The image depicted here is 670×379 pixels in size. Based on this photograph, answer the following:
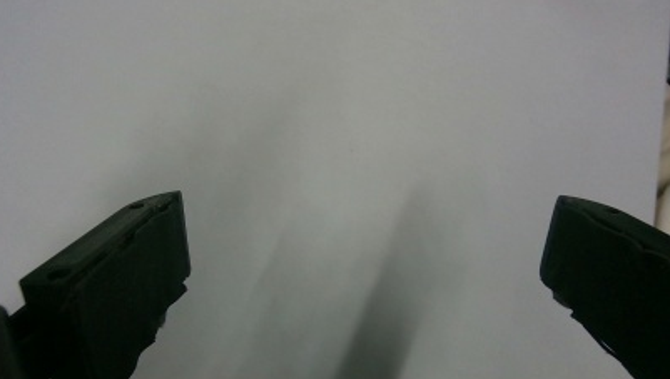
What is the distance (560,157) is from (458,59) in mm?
69

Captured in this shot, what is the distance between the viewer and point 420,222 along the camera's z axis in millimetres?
152

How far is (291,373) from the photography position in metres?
0.125

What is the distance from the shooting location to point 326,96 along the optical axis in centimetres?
16.6

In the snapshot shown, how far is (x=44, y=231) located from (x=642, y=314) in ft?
0.565

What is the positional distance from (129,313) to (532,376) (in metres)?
0.142

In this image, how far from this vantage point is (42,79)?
0.148 metres

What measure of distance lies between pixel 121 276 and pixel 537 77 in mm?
204

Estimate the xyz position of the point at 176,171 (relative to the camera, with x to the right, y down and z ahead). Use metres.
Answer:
(-0.063, -0.007, 0.143)

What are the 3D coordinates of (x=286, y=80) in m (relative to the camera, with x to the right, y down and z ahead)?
(-0.022, -0.050, 0.166)

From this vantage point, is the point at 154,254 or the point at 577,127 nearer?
the point at 154,254

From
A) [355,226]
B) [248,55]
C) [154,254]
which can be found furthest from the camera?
[248,55]

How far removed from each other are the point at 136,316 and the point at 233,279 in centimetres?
6.7

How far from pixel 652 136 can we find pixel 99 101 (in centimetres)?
26.4

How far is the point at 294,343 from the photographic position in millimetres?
129

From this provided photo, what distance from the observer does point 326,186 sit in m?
0.151

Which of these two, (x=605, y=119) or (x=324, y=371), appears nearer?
(x=324, y=371)

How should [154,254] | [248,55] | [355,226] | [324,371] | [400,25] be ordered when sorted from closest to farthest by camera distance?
[154,254] < [324,371] < [355,226] < [248,55] < [400,25]

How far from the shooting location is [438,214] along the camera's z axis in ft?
0.506

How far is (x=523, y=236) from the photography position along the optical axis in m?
0.157

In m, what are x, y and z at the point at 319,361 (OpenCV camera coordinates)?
(-0.005, 0.061, 0.128)

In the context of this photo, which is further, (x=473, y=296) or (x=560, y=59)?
(x=560, y=59)

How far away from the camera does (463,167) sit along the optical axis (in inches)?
6.46
